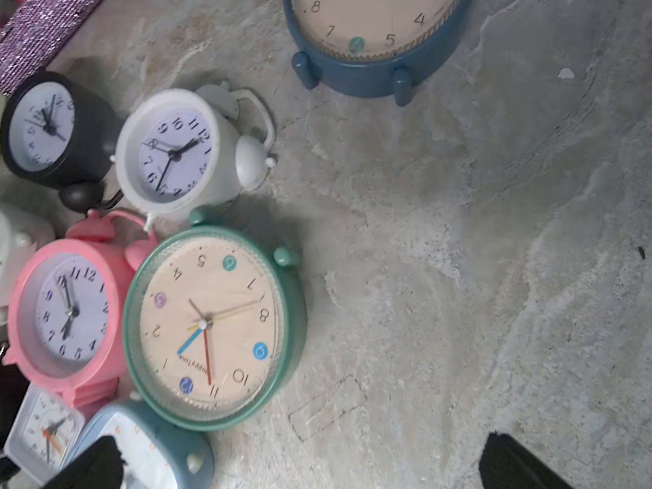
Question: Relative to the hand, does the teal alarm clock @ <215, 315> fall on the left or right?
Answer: left

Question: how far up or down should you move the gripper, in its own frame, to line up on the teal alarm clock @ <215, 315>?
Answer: down 2.6 inches

